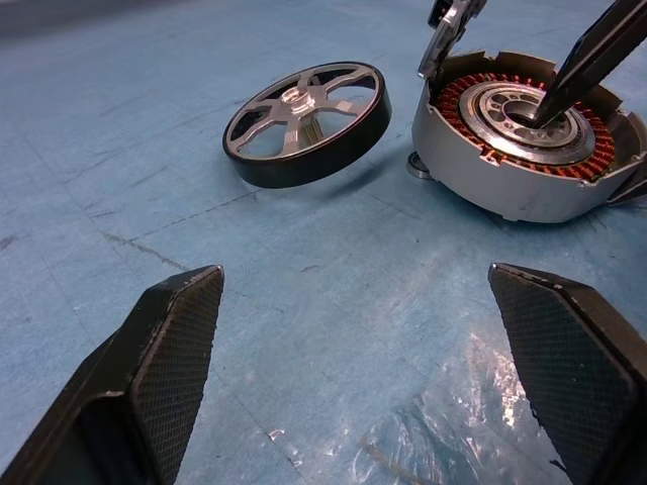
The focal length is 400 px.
[INFO] measured depth of pixel (x=107, y=103): 11.0 inches.
[INFO] range to pixel (x=333, y=393): 4.8 inches.
[INFO] camera range to pixel (x=82, y=318): 5.8 inches.
[INFO] pixel (x=213, y=104) observed depth: 10.3 inches.
[INFO] pixel (x=213, y=104) ↔ pixel (x=82, y=318) distance: 6.5 inches.
